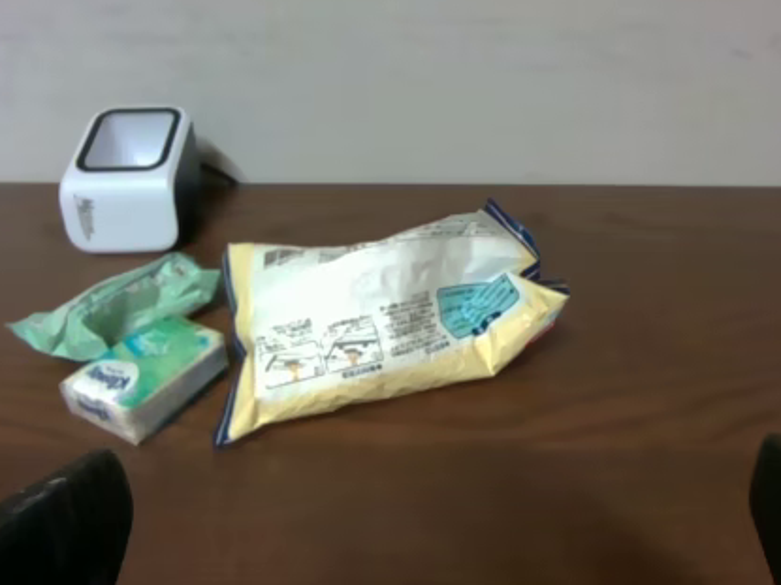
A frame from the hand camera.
Question: A card covers exactly one half of the image, right or left. Which half must it be if the light green wrapper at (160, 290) is showing?
Answer: right

Question: Panning which way, left or right, would bring the light green wrapper through the centre of the view before it exits?
Answer: left

